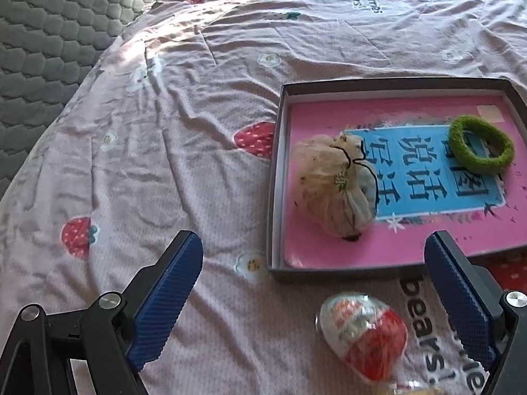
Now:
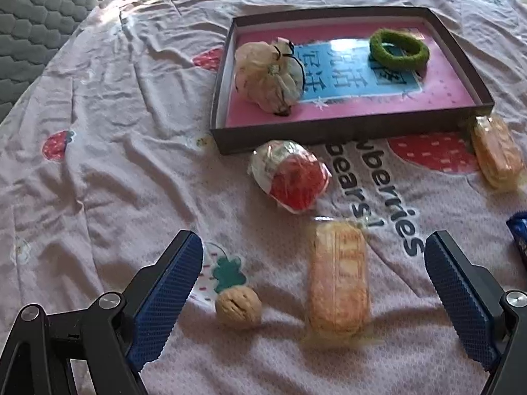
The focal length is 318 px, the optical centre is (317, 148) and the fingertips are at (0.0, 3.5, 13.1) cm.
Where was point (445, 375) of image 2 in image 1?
out of view
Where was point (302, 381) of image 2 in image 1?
out of view
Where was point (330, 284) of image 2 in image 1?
out of view
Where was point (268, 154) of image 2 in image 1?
[345, 323]
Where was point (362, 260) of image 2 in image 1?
out of view
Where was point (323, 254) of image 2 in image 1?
out of view
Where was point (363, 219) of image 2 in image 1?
[436, 372]
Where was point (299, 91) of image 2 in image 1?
[372, 212]
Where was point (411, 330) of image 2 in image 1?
out of view
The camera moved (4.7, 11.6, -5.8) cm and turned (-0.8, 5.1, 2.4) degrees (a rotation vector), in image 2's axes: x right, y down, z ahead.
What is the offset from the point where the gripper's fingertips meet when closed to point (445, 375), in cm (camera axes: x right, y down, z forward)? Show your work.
Match in image 1: out of view, so can't triangulate
Depth by eye ≈ 16.4 cm
Right of the camera ≈ 8.8 cm
Down from the camera ≈ 15.7 cm
From the fingertips = (right, down, depth) - fingertips = (8.8, 15.7, 16.4) - (0.0, 3.5, 13.1) = (8.8, 12.2, 3.3) cm
Between the fingers? no
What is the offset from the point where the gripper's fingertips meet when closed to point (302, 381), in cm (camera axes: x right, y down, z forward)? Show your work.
Match in image 1: out of view, so can't triangulate
Depth by eye ≈ 17.2 cm
Right of the camera ≈ -1.0 cm
Down from the camera ≈ 15.8 cm
From the fingertips = (right, down, depth) - fingertips = (-1.0, 15.8, 17.2) - (0.0, 3.5, 13.1) = (-1.0, 12.3, 4.1) cm
Between the fingers? no
